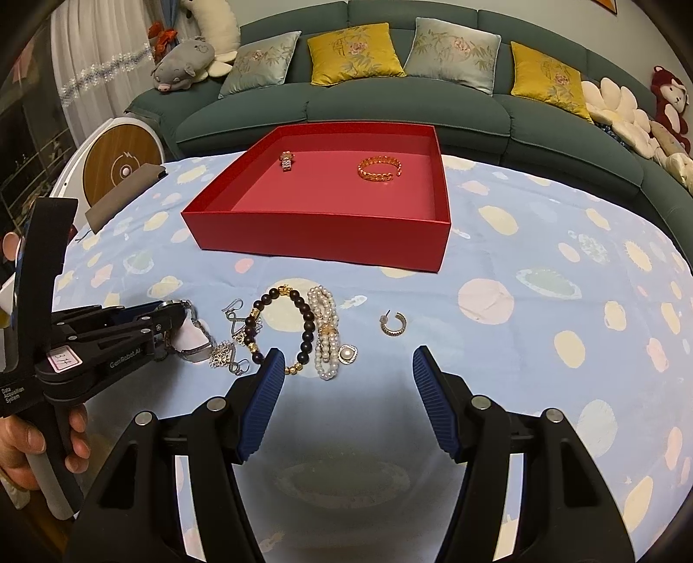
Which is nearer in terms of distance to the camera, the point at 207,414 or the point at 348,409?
the point at 207,414

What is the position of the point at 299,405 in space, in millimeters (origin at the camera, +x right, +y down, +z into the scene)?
(-29, 77, 151)

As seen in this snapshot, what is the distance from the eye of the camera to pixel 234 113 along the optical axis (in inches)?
33.84

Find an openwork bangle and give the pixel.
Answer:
[380,169]

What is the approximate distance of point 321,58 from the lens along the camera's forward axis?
3.009 feet

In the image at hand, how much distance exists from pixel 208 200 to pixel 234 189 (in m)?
0.049

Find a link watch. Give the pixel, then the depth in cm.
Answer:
(286, 161), 34.7 cm

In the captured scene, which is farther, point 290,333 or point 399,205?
point 399,205

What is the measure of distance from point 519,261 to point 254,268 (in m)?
0.244

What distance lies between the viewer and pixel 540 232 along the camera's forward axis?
0.766ft

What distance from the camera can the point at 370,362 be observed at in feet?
0.547

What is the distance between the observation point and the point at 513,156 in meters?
0.715

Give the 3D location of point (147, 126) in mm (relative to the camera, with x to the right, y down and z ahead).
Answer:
(-929, -719, 818)

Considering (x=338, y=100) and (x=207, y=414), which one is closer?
(x=207, y=414)

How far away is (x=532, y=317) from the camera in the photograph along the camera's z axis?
172 mm

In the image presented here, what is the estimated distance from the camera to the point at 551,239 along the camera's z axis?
0.226 m

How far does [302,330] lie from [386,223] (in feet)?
0.314

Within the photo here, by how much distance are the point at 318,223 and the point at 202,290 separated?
125mm

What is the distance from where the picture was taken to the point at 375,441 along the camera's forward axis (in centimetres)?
13.3
